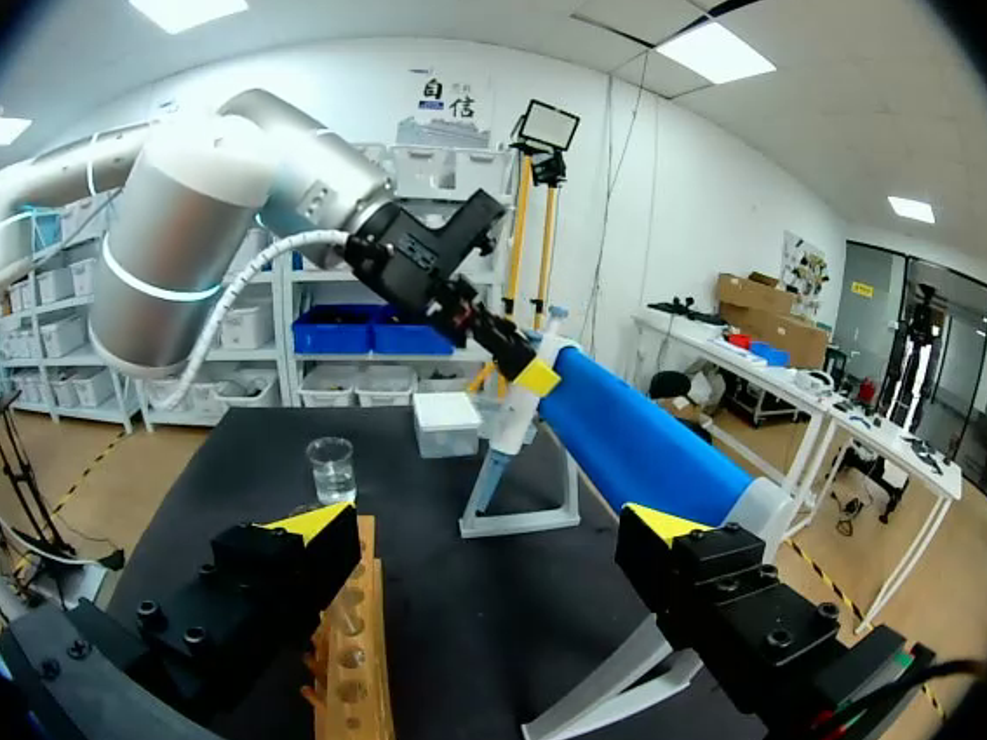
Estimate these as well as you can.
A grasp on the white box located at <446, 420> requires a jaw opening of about 107 mm.
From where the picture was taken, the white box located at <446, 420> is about 613 mm away.
